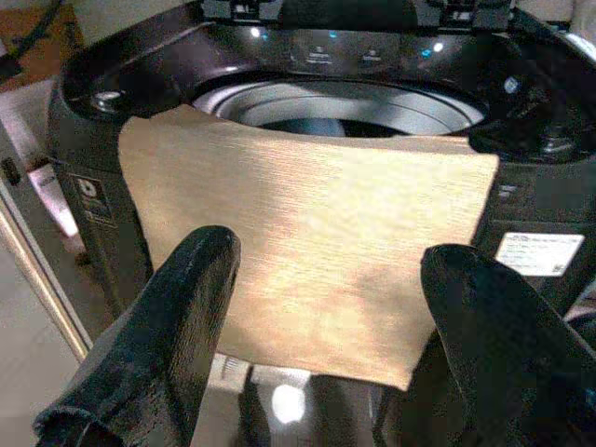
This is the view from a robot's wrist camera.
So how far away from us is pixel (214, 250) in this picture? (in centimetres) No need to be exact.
About 9 centimetres.
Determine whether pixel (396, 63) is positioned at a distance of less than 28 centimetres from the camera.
Nope.
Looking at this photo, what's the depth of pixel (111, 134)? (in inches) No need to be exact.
It's about 14 inches away.
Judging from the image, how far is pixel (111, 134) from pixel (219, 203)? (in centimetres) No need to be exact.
13 centimetres
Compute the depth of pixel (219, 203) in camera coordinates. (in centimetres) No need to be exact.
Somewhere near 35 centimetres.
